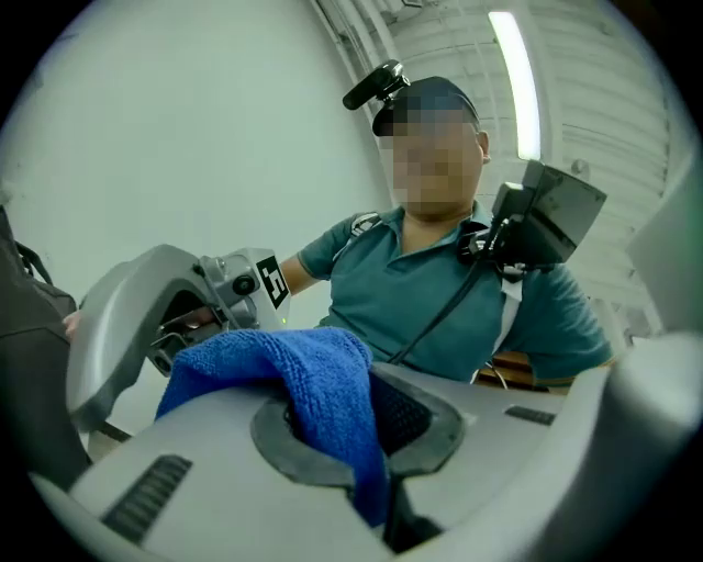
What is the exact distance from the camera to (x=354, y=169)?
1130mm

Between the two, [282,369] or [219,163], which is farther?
[219,163]

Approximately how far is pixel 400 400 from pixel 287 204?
973 millimetres

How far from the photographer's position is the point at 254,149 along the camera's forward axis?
0.62 meters

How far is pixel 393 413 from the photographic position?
0.07 meters

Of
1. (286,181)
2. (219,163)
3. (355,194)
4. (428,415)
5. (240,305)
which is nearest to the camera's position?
(428,415)

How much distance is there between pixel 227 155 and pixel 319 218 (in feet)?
2.01

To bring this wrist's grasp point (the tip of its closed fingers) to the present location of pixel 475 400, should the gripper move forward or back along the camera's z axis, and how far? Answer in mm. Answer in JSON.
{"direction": "back", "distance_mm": 60}

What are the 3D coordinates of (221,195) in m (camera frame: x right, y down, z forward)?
(-0.569, -0.375, 0.573)

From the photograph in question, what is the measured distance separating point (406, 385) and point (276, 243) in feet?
2.97

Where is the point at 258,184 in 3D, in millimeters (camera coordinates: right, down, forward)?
(-453, -475, 689)

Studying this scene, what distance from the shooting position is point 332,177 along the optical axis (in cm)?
100.5

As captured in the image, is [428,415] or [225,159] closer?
[428,415]

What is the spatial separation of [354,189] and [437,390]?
1341 millimetres

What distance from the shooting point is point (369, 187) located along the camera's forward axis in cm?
128.8

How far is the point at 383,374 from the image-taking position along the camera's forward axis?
3.36 inches

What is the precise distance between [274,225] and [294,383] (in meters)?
0.90

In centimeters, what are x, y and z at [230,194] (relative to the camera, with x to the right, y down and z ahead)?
(-54.3, -38.9, 60.0)

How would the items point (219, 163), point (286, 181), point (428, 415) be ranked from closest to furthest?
point (428, 415), point (219, 163), point (286, 181)

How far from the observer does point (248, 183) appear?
25.61 inches

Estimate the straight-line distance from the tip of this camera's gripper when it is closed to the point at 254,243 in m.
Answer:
0.84

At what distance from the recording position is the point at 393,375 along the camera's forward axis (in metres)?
0.08

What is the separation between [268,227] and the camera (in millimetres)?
784

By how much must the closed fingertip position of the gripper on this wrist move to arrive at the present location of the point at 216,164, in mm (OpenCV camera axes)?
(-594, -568, 407)

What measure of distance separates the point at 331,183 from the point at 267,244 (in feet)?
1.93

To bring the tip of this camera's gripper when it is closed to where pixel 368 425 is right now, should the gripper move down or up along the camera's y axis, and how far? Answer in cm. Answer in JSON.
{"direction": "down", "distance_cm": 2.5}

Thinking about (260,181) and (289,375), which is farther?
(260,181)
